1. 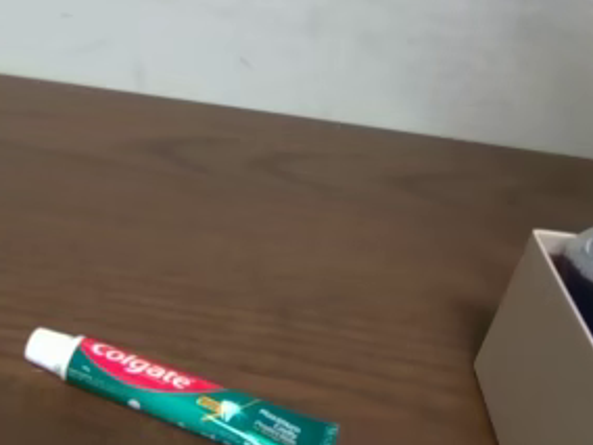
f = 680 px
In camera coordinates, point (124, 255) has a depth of 402 millimetres.
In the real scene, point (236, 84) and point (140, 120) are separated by 94 millimetres, point to point.
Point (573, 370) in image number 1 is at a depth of 279 millimetres.
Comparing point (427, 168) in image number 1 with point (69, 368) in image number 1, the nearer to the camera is point (69, 368) in image number 1.
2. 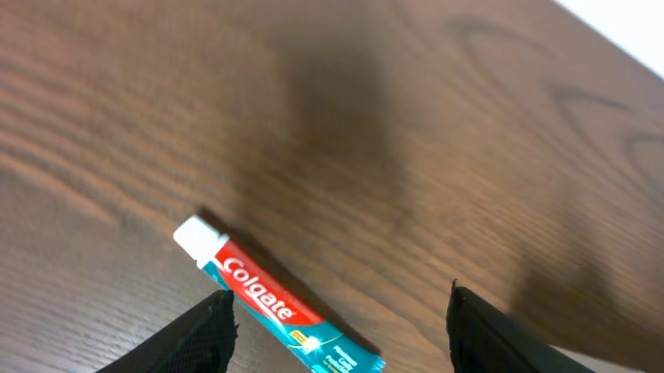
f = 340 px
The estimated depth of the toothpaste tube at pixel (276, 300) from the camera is 184 millimetres.
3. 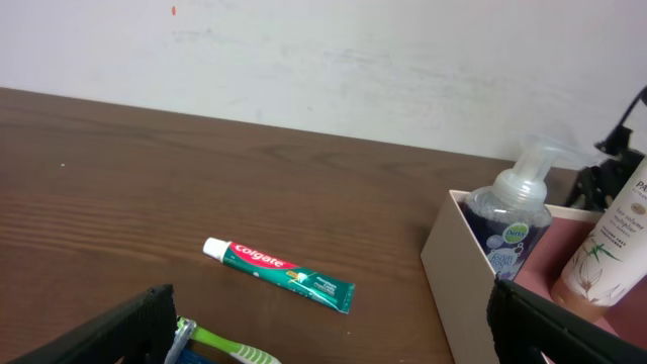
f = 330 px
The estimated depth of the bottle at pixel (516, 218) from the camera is 284 millimetres.
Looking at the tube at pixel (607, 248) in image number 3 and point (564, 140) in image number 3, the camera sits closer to the tube at pixel (607, 248) in image number 3.
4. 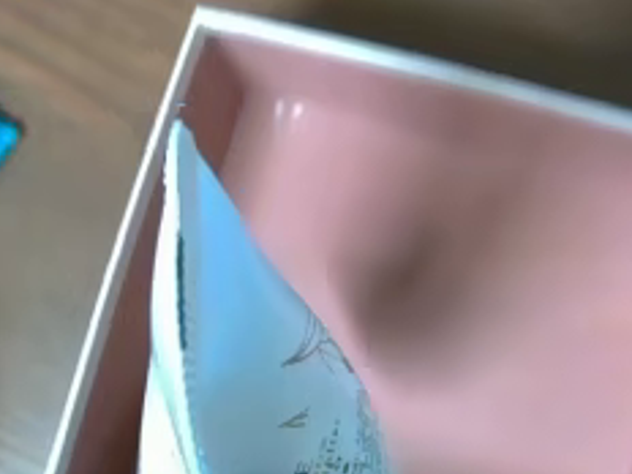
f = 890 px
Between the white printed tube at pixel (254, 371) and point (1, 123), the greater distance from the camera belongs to point (1, 123).
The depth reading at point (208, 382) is 91 millimetres.
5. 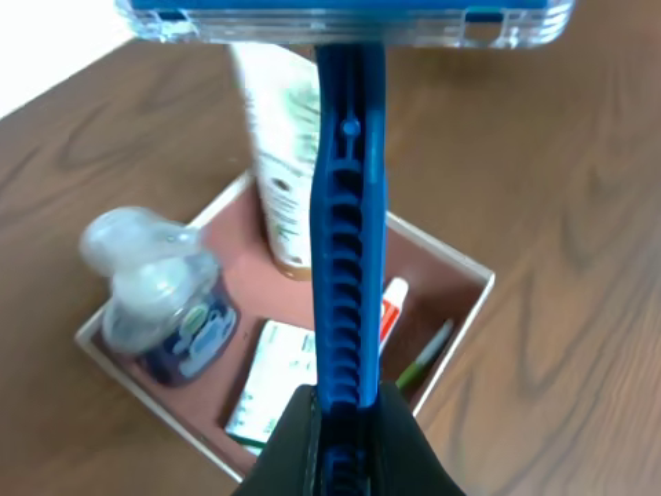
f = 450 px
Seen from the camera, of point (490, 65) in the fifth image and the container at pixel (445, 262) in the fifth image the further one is point (490, 65) in the fifth image.
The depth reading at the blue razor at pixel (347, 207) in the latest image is 69 millimetres.
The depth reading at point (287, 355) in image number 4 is 111 millimetres.
